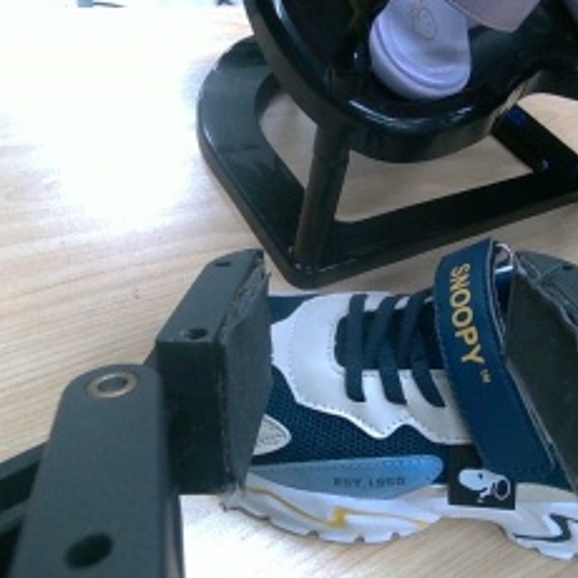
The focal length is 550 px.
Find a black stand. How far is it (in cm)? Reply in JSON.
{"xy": [305, 56], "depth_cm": 21.1}
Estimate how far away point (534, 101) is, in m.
0.491
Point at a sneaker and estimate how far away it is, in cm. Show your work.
Pixel: (378, 448)
Edge pixels: (435, 521), (455, 253)
Apparent span = √((455 - 435)² + (521 - 253)²) = 269 px
Real span ≈ 9.7 cm
Distance from the camera = focal length · real span / apparent span = 550 · 9.7 / 269 = 19.8 cm
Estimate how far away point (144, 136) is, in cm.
33.6
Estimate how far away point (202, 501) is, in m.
0.207
